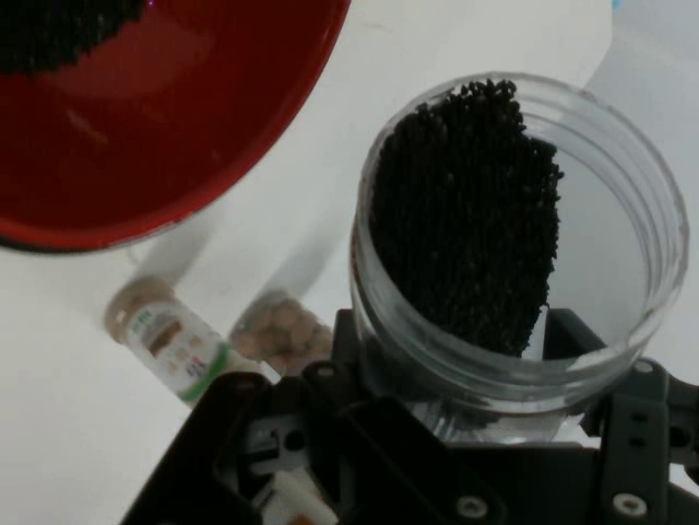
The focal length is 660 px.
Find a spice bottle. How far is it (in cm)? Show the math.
Position in the image: (182, 350)
Opposite edges: (154, 372), (200, 320)
Size in pixels = sqrt((200 - 154)^2 + (372 - 320)^2) = 69 px
Physical size ≈ 3.3 cm
Distance from the camera = focal length * physical size / size in pixels = 660 * 3.3 / 69 = 31.6 cm
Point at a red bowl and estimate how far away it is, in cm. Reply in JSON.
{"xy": [122, 141], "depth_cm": 22.6}
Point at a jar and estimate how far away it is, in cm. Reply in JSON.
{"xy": [438, 374], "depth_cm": 13.6}
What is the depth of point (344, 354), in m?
0.157
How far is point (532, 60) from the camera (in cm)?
59.5
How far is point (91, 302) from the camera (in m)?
0.316
